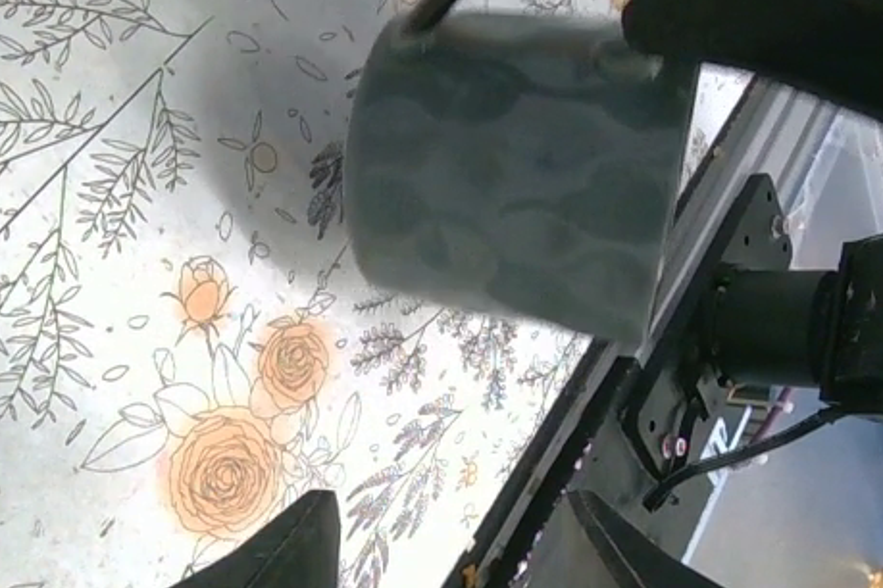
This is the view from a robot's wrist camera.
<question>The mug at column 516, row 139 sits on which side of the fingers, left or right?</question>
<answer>Right.</answer>
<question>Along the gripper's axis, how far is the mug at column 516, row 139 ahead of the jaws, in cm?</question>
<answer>9.4 centimetres.</answer>
